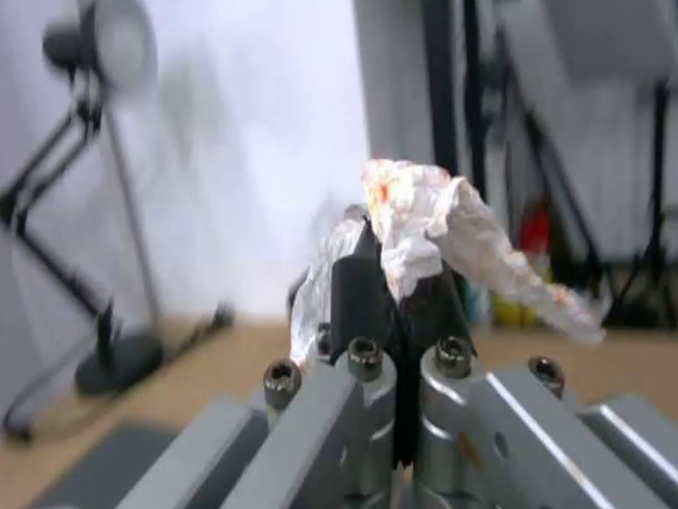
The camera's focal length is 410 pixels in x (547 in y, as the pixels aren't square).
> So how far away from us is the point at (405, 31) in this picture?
Roughly 76.0 cm.
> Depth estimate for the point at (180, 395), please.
Roughly 64.2 cm.
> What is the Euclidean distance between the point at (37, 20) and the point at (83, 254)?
Roughly 35.8 cm.
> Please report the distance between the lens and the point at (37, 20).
Roughly 80.3 cm.
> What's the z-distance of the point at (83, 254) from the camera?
Roughly 89.9 cm.
